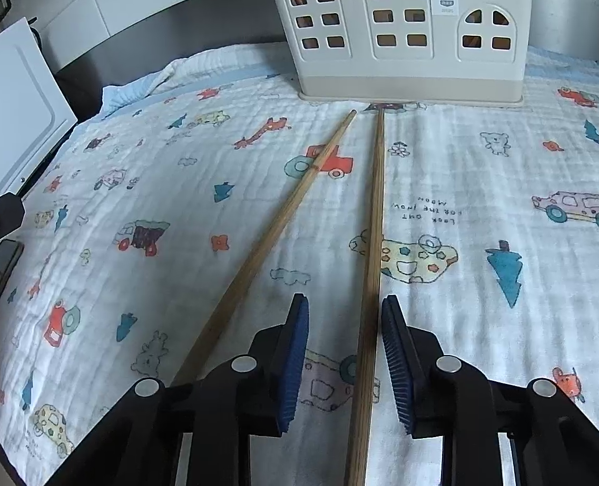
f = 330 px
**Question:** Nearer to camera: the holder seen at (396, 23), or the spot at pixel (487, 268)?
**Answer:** the spot at pixel (487, 268)

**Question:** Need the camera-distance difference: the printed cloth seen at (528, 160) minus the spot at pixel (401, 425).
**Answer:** 5.6 cm

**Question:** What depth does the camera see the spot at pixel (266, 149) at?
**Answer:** 22.8 cm

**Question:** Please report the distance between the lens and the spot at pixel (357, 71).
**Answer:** 22.2 cm

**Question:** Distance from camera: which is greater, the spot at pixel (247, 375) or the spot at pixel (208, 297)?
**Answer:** the spot at pixel (208, 297)

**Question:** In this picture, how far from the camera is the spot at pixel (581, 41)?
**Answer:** 21.1 cm

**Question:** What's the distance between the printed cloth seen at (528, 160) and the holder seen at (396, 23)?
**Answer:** 12.7 cm

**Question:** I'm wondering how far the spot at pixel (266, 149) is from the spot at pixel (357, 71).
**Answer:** 9.3 cm

